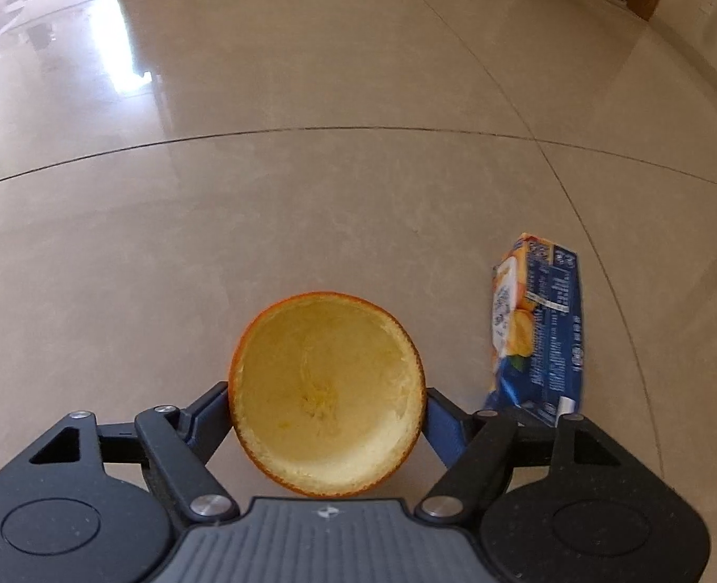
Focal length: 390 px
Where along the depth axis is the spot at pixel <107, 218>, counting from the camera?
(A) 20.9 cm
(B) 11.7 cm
A
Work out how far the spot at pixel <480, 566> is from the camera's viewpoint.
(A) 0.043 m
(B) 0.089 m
A
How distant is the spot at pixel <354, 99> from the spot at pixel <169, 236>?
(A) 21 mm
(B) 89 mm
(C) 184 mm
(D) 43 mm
C
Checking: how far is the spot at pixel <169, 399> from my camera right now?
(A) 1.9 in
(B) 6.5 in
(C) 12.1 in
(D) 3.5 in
B
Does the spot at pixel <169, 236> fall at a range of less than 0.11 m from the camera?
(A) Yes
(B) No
B
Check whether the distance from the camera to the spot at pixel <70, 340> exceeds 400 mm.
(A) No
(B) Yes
A
